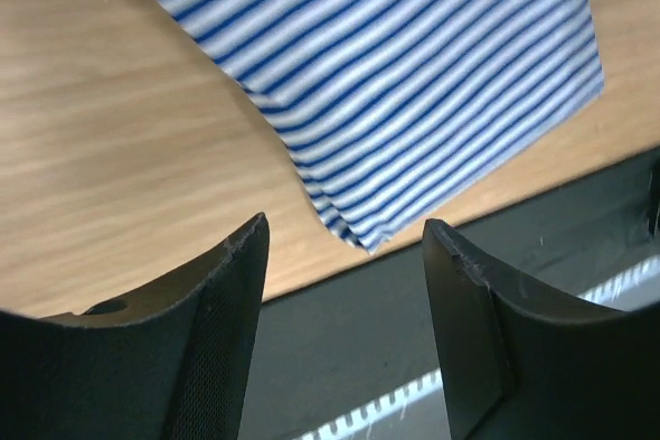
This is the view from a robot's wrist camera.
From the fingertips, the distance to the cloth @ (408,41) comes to 88 mm.
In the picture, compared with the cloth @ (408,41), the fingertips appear lower.
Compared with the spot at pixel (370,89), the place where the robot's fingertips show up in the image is lower.
